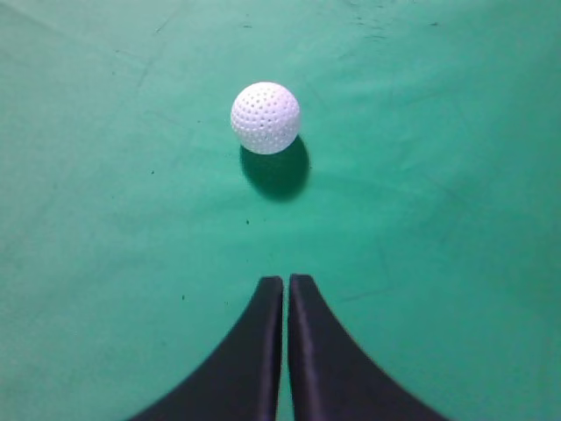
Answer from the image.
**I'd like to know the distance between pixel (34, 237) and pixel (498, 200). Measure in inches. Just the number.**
10.6

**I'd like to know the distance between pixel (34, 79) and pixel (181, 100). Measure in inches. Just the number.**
3.8

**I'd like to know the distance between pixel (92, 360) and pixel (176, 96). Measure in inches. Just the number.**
6.3

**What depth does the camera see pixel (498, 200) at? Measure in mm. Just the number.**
257

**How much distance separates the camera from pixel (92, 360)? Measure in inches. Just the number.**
9.0

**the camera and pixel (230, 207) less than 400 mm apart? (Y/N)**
Y

